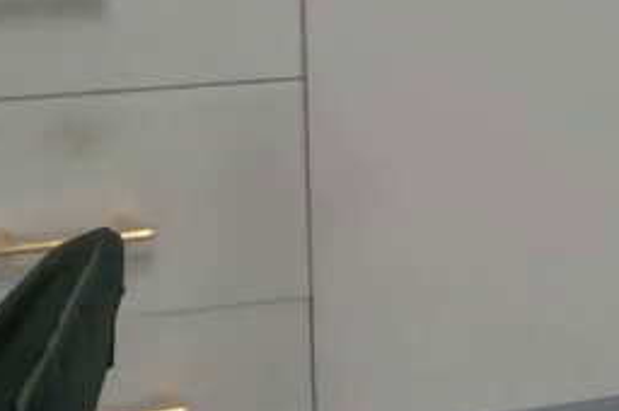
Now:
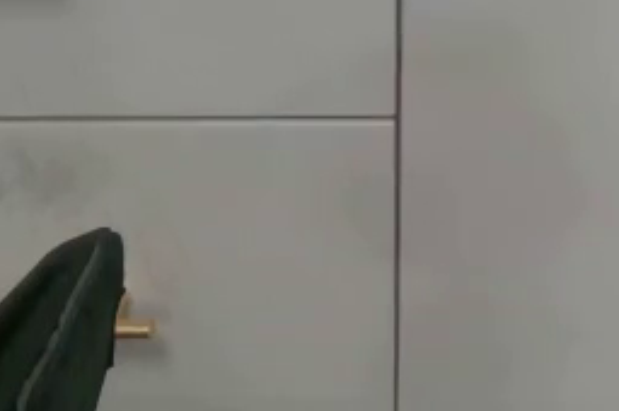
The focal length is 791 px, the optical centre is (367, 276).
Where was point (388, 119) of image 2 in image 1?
[298, 80]
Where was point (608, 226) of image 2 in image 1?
[433, 144]
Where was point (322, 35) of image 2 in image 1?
[257, 31]
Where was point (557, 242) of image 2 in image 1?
[404, 158]
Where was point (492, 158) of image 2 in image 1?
[360, 103]
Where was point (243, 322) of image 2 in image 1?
[203, 236]
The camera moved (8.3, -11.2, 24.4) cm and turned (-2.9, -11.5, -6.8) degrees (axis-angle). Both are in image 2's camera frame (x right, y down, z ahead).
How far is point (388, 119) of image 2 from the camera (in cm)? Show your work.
Match in image 1: (298, 80)
Lens distortion: small
With the camera's turn undone = (298, 80) rotated by (2.9, 11.5, 6.8) degrees = (484, 38)
Parallax in x = 484 − 388 = 96 px
Pixels from centre = 484 − 367 = 117 px
Depth = (focal length × move right − pixels from centre × move ahead) ÷ parallax = (791 × 8.3 − 117 × 24.4) ÷ 96 = (6565.3 − 2854.8) ÷ 96 = 3710.5 ÷ 96 = 38.7 cm
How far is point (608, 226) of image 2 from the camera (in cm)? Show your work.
Match in image 1: (433, 144)
Lens distortion: small
With the camera's turn undone = (433, 144) rotated by (2.9, 11.5, 6.8) degrees = (618, 115)
Parallax in y = 115 − 226 = -111 px
Pixels from centre = 115 − 276 = -161 px
Depth = (focal length × move down − pixels from centre × move ahead) ÷ parallax = (791 × (-11.2) − (-161) × 24.4) ÷ (-111) = (-8859.2 − (-3928.4)) ÷ (-111) = -4930.8 ÷ (-111) = 44.4 cm
